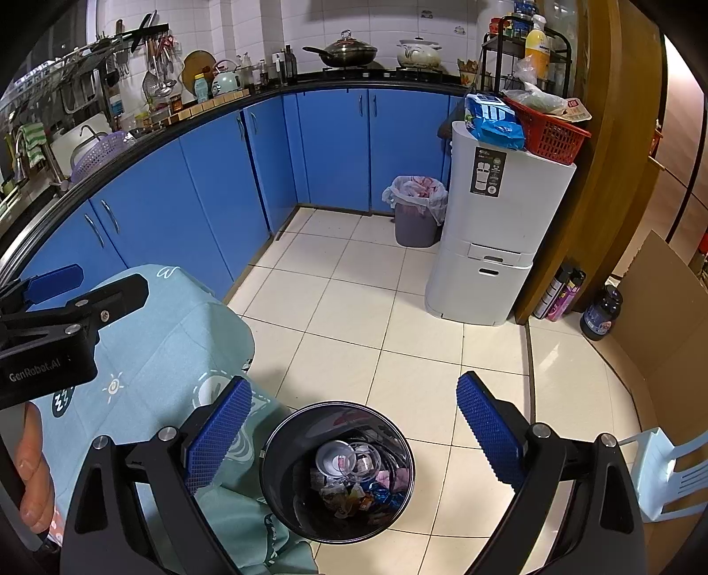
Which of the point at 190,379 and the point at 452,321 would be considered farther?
the point at 452,321

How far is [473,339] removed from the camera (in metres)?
0.98

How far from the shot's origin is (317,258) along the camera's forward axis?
1.31 m

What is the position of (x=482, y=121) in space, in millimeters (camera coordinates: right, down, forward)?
(296, -411, 473)

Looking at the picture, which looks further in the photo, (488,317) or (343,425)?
(488,317)

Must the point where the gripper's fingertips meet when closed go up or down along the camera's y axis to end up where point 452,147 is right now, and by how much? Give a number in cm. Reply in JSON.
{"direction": "up", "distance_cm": 46.2}

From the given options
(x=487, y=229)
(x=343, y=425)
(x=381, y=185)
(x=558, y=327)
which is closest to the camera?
(x=343, y=425)

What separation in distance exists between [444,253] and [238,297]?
2.945 ft

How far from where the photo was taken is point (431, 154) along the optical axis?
1.15 m

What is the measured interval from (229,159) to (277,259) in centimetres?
56.2

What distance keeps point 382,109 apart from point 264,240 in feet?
2.92

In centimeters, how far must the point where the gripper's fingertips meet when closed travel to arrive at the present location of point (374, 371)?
81.4

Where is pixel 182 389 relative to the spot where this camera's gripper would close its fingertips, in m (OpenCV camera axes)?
(-0.197, 0.066, 0.126)

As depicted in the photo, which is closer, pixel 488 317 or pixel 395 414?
pixel 395 414

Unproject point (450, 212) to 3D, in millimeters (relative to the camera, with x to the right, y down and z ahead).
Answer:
(298, -271, 771)

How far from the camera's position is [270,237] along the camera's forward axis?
1391 millimetres

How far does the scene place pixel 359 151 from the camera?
1242 mm

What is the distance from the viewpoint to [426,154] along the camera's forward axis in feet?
3.79

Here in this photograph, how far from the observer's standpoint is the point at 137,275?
0.11m

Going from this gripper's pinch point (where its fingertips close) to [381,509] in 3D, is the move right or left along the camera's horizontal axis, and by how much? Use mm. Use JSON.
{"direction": "right", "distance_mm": 55}

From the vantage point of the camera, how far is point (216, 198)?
91.3 centimetres

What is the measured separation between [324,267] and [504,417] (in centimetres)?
122.3

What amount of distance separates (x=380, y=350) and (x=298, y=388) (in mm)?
318

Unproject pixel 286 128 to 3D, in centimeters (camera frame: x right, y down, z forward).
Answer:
(-35.9, -92.7, 122.4)

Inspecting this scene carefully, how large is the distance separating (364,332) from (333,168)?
92.4 cm

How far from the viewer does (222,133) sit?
82.2cm

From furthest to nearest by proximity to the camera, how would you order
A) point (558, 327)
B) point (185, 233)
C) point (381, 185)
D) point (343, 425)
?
point (381, 185)
point (558, 327)
point (185, 233)
point (343, 425)
